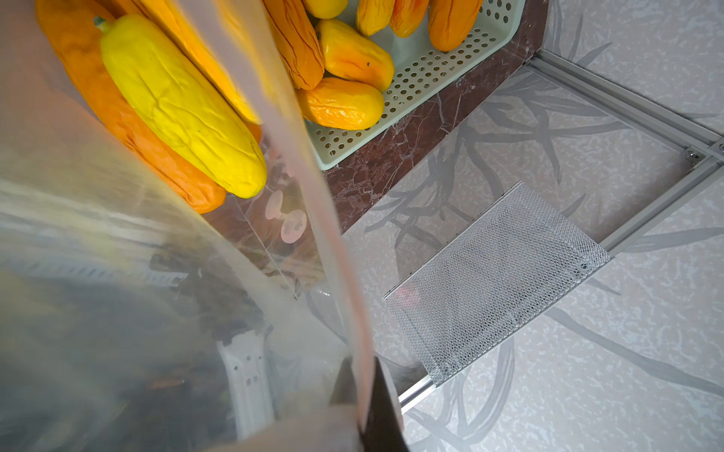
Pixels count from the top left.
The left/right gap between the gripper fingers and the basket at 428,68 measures 10 cm right.
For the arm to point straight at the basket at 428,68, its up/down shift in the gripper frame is 11 cm up.
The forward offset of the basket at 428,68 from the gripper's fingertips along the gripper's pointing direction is 37 cm.
